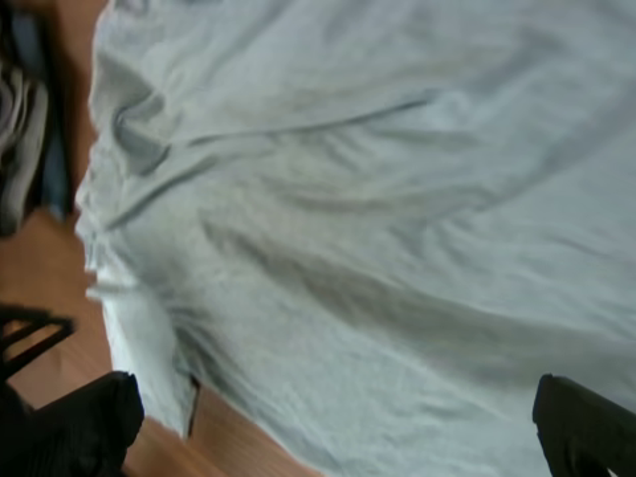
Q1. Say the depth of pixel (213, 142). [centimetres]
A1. 34.7 centimetres

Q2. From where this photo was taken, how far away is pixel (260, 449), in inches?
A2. 14.9 inches

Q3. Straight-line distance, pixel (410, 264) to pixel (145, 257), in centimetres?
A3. 30.4 centimetres

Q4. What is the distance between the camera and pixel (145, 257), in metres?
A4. 0.448 metres

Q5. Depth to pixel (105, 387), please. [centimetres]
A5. 8.4 centimetres

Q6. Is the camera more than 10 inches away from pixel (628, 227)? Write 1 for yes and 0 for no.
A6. 0

